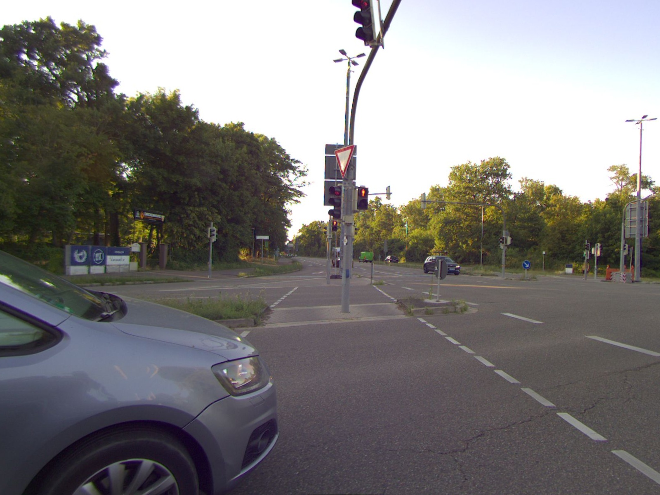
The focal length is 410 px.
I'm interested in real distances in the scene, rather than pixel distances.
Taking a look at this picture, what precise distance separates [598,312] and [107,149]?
27596 millimetres

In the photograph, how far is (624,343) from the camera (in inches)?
266

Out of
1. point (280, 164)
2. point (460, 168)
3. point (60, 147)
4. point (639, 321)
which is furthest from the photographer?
point (460, 168)

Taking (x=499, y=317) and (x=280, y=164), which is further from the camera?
(x=280, y=164)

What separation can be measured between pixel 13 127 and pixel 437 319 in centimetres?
2757

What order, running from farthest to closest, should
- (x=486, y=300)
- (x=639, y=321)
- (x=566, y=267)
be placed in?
1. (x=566, y=267)
2. (x=486, y=300)
3. (x=639, y=321)

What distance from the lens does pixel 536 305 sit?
11.6 metres

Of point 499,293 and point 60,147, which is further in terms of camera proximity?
point 60,147

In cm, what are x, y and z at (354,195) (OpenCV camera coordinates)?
(63, -123, 1000)

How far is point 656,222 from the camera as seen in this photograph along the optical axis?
60959 millimetres

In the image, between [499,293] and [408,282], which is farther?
[408,282]

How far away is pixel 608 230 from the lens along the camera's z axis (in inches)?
2062

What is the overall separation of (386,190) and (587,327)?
1991 centimetres

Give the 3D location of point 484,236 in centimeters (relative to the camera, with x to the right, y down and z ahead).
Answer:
(2574, -178, 6672)

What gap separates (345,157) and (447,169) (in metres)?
71.0

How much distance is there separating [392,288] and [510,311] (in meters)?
6.55

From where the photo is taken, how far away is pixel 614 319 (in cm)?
921

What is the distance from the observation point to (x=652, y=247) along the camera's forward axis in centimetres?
5977

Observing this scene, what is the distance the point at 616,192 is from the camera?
76.1m

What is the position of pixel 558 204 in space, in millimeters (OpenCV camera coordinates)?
(34350, -6226, 59646)

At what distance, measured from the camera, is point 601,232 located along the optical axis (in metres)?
53.1

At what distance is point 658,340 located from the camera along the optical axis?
6.99m

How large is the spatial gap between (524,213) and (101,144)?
67438 millimetres
